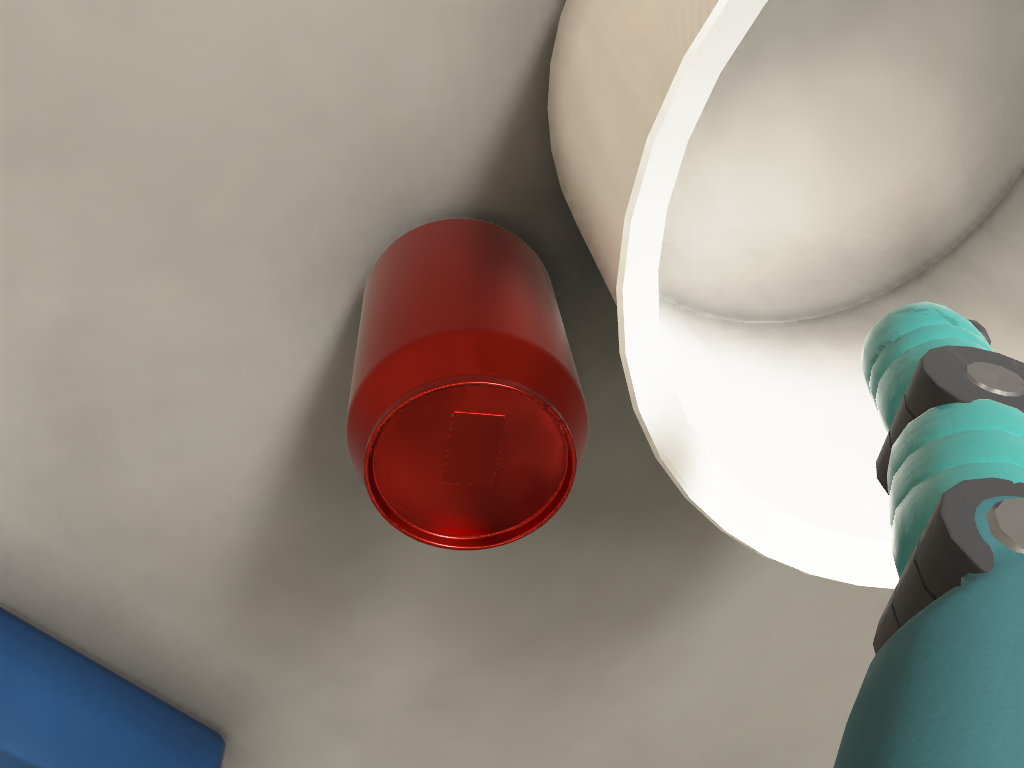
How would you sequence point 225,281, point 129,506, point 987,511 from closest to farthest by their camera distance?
point 987,511 → point 225,281 → point 129,506

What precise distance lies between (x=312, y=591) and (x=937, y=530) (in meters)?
0.35

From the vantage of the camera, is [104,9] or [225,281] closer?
[104,9]

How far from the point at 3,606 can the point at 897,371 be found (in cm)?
40.5

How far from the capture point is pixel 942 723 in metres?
0.06

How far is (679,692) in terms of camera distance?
0.46 m

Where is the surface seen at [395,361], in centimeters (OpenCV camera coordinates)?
(-3.1, -0.6, 22.5)

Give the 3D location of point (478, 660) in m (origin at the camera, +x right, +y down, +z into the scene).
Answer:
(-0.017, 0.142, 0.434)

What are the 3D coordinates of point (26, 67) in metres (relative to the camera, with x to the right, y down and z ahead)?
(-0.153, -0.100, 0.268)

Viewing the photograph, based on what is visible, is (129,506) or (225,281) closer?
(225,281)

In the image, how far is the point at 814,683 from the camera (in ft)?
1.53

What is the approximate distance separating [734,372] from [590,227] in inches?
3.43

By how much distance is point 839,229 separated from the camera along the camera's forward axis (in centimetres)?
31.8

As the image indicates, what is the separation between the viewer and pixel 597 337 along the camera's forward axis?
338mm

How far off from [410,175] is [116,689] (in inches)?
11.45

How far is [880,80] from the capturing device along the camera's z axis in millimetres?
289

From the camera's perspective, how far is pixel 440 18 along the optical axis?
27.0 centimetres

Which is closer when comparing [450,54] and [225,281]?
[450,54]

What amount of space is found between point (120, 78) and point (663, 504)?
0.27 meters

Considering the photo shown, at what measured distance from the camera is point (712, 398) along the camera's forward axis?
0.26m

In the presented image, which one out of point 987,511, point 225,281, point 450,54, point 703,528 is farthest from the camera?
point 703,528

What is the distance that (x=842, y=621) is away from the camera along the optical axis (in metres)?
0.44

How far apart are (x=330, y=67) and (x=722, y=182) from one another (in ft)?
0.46
